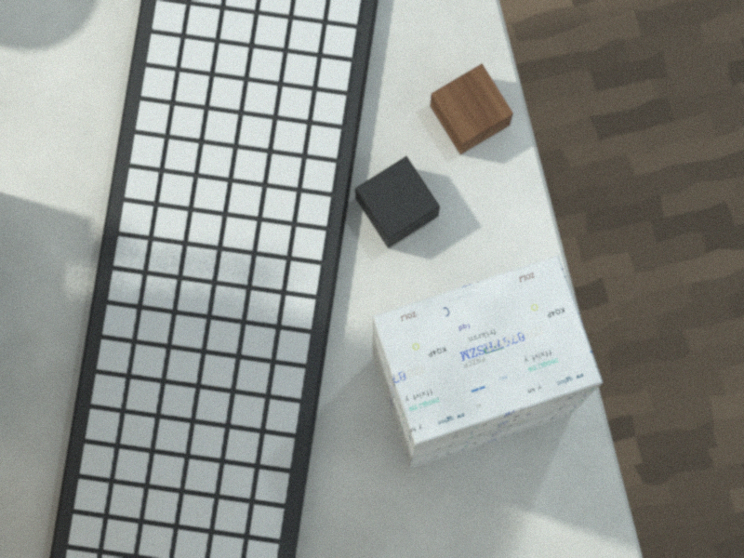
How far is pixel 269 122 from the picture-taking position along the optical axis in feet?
4.238

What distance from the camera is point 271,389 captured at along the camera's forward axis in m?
1.274

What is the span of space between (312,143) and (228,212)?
59 mm

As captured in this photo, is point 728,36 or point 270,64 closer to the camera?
point 270,64

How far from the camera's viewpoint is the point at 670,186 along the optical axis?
6.713ft

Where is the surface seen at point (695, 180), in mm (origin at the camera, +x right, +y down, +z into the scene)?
(280, -85, 2047)

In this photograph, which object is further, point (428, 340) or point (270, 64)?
point (270, 64)

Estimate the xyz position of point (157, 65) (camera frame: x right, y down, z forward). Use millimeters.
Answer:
(-118, -118, 1299)

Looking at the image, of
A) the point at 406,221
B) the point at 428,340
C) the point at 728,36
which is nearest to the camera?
the point at 428,340

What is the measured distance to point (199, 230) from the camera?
1283 mm

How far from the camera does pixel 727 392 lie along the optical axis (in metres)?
2.020

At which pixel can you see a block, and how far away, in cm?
(471, 109), 127.7 cm

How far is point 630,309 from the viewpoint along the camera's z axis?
2.031 m

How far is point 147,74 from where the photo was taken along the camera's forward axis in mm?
1296

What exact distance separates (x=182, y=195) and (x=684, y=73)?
871 millimetres

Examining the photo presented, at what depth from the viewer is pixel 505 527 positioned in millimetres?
1277

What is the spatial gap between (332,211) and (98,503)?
7.96 inches

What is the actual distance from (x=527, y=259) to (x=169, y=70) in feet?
0.732
